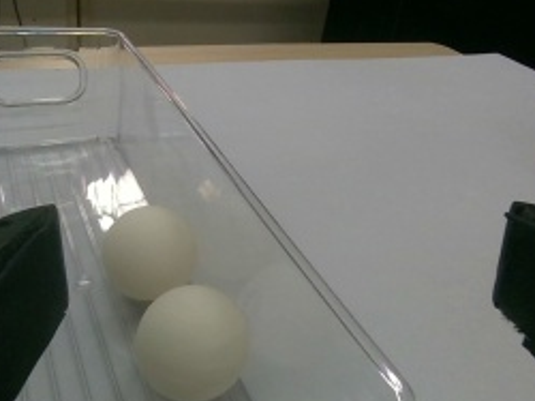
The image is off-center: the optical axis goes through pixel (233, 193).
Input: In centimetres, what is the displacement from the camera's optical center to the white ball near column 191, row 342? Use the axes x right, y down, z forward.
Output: -1.4, 5.0, 15.6
